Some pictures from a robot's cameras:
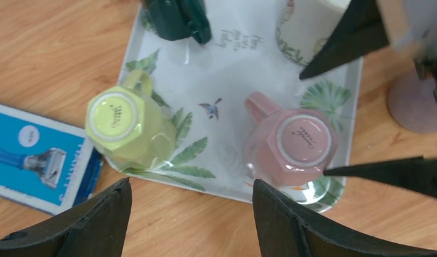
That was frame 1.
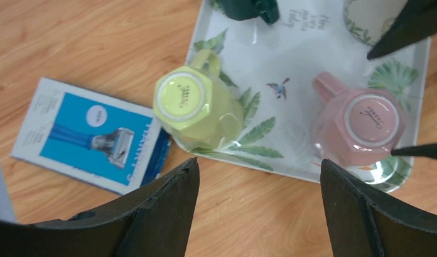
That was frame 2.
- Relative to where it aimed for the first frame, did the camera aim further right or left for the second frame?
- left
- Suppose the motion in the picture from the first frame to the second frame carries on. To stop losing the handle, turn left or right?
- right
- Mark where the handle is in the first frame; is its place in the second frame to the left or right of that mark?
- right
